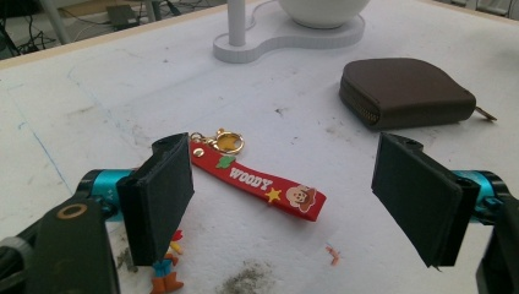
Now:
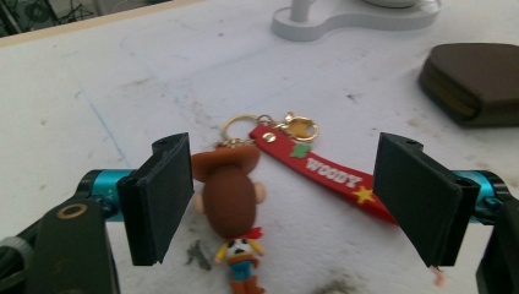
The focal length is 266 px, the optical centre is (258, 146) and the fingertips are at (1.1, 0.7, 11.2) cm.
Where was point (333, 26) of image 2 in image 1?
[269, 48]
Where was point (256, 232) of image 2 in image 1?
[178, 234]
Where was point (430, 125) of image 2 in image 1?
[345, 131]
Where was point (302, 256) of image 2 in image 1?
[221, 252]
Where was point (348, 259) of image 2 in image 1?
[260, 251]
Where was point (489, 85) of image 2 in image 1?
[387, 94]
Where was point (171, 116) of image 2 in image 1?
[112, 140]
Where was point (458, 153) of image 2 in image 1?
[366, 153]
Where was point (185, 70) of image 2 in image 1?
[129, 96]
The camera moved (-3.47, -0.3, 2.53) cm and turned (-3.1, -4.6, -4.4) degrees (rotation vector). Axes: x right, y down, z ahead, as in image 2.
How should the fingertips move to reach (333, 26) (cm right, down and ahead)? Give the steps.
Match in image 1: (269, 48)
Lens distortion: small
Without the rotation = (269, 48) rotated by (3.1, 4.6, 4.4) degrees = (299, 32)
Shift in x = 299 - 333 = -34 px
Pixels from centre = 299 - 258 = 41 px
Depth = (focal length * move right - pixels from centre * move ahead) / shift = (266 * (-3.47) - 41 * 2.53) / (-34) = (-923.02 - 103.73) / (-34) = -1026.75 / (-34) = 30.2 cm
Right of the camera = (x - centre x) * depth / focal length = (333 - 258) * 30.2 / 266 = 8.5 cm
Down from the camera = (y - centre y) * depth / focal length = (26 - 146) * 30.2 / 266 = -13.6 cm
Offset = (right, down, depth) - fingertips = (8.5, -13.6, 30.2) - (1.1, 0.7, 11.2) = (7.4, -14.3, 19.0) cm
Would closing now pinch that exact spot? no
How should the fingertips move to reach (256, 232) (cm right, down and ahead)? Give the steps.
Match in image 1: (178, 234)
Lens distortion: small
Without the rotation = (178, 234) rotated by (3.1, 4.6, 4.4) degrees = (196, 211)
Shift in x = 196 - 256 = -60 px
Pixels from centre = 196 - 258 = -62 px
Depth = (focal length * move right - pixels from centre * move ahead) / shift = (266 * (-3.47) - (-62) * 2.53) / (-60) = (-923.02 - (-156.86)) / (-60) = -766.16 / (-60) = 12.8 cm
Right of the camera = (x - centre x) * depth / focal length = (256 - 258) * 12.8 / 266 = -0.1 cm
Down from the camera = (y - centre y) * depth / focal length = (232 - 146) * 12.8 / 266 = 4.1 cm
Offset = (right, down, depth) - fingertips = (-0.1, 4.1, 12.8) - (1.1, 0.7, 11.2) = (-1.2, 3.4, 1.6) cm
Would closing now pinch that exact spot? no
